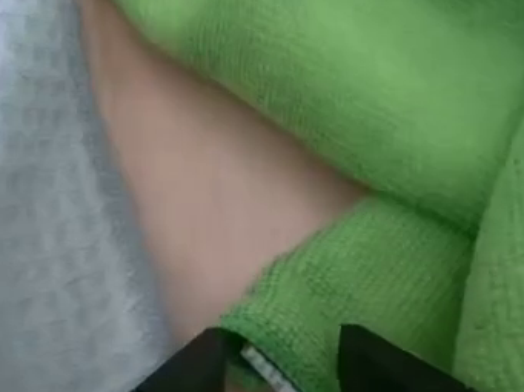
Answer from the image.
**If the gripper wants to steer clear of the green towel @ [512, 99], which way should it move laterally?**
left

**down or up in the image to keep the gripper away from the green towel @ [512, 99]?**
down

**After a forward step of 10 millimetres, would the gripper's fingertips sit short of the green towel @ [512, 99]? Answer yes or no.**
Yes.

